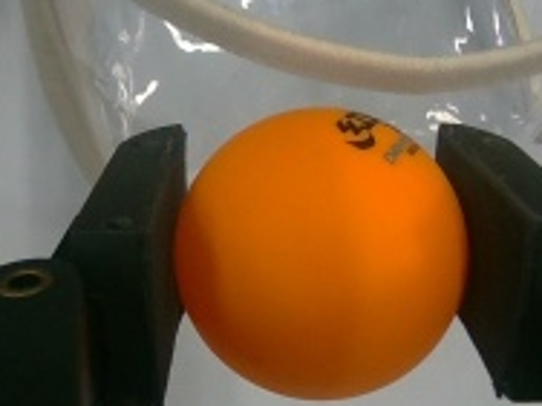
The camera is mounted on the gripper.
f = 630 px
**Depth order question: does the orange ball at (321, 249) come after pixel (1, 174) going away from the camera? Reply YES or NO.**
NO.

**Would you say the bag at (407, 61) lies more than 80 mm from where the camera is? Reply YES or NO.**
YES.

**please estimate depth for pixel (180, 292)
Reply in plain English.**
94 mm from the camera.

**What's farther from the viewpoint: pixel (327, 249) or pixel (30, 67)? Reply in plain English.**
Pixel (30, 67) sits farther back.

**Find the distance between pixel (468, 246) and the camera. Reply in plain English.**
The camera is 93 mm from pixel (468, 246).

**Tell me how far it is between the bag at (407, 61) and pixel (162, 102). Reply in plain English.**
Just about 246 mm.

**Tell me if pixel (162, 102) is beyond 650 mm from the camera. Reply YES or NO.**
NO.

**Work out how far pixel (110, 205) is from the camera's viewpoint. Reply in plain English.**
The camera is 82 mm from pixel (110, 205).

